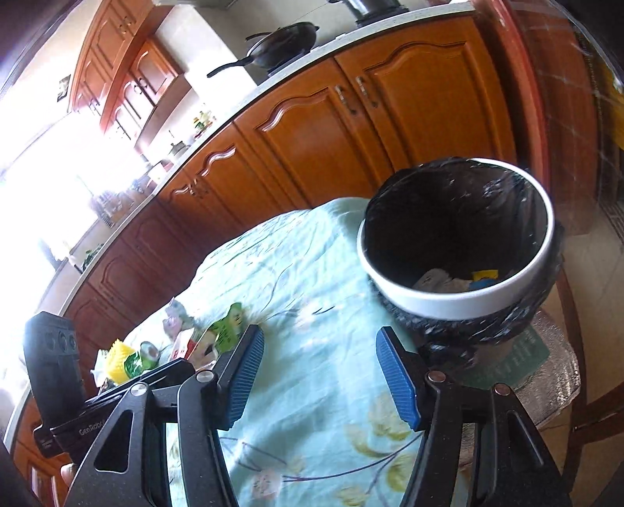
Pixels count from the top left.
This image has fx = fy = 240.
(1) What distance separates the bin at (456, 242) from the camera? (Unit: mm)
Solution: 295 mm
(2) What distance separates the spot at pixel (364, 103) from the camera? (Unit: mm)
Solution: 602 mm
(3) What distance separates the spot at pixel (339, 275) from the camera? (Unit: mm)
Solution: 262 mm
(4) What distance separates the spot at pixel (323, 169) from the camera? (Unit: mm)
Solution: 842 mm
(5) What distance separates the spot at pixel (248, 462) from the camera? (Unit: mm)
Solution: 148 mm
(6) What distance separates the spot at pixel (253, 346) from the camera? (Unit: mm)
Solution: 107 mm
